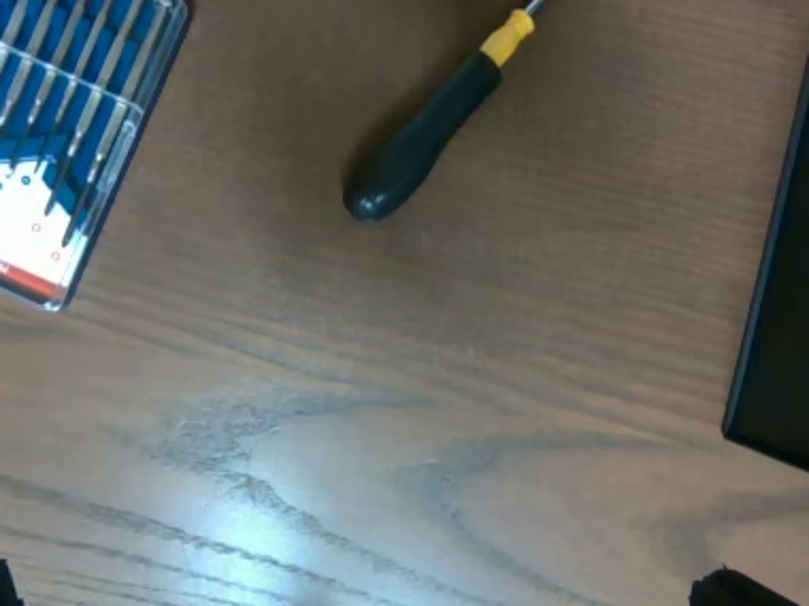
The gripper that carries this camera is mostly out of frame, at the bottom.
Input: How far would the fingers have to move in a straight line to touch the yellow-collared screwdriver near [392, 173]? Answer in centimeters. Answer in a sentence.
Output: The straight-line distance between the gripper tips and the yellow-collared screwdriver near [392, 173] is 19.3 centimeters.
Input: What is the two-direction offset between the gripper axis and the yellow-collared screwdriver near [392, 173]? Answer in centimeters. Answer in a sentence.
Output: To center the yellow-collared screwdriver near [392, 173] on the tool axis, the gripper moves 1.3 centimeters right and 2.1 centimeters up.
